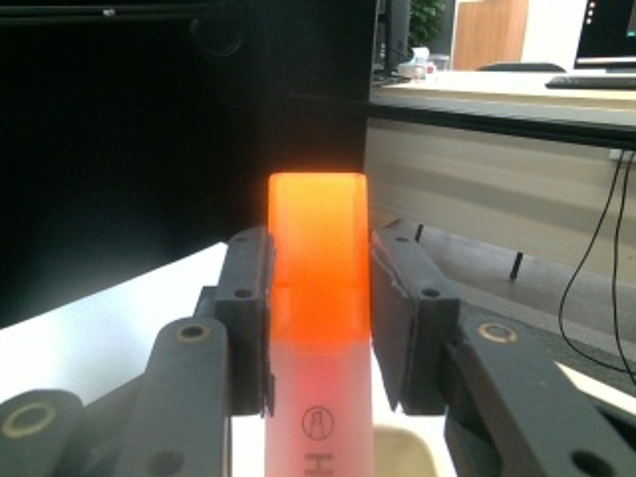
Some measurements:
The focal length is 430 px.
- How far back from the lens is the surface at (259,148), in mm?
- 1151 mm from the camera.
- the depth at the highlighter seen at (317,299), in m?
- I'd say 0.084 m.
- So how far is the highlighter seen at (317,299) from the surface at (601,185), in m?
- I'd say 1.384 m.
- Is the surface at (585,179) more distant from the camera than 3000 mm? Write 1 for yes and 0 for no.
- 0
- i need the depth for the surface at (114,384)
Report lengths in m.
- About 0.368 m from the camera.
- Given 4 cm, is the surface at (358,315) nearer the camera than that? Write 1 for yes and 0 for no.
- 0
